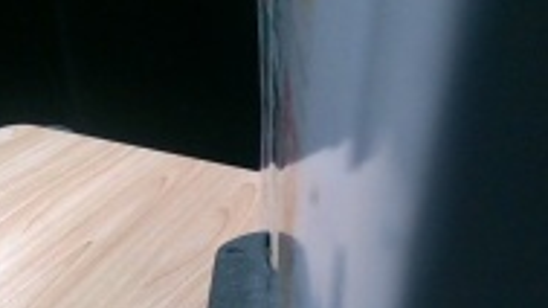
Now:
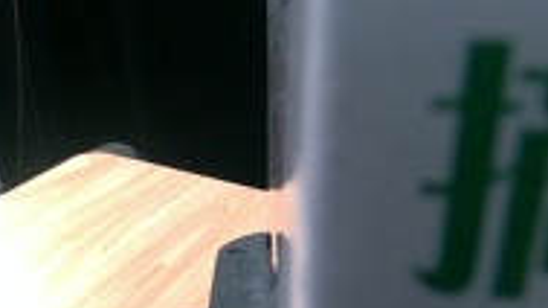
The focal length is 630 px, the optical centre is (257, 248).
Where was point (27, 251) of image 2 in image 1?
out of view
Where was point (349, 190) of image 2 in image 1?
moved
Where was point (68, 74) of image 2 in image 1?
out of view
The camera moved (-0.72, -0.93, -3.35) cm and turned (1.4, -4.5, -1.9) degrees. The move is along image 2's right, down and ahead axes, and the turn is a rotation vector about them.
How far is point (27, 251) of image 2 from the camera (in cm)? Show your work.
In image 1: out of view, so can't triangulate
Depth ≈ 45.9 cm
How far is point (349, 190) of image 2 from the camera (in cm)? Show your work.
In image 1: it moved, so can't triangulate
Depth ≈ 4.6 cm
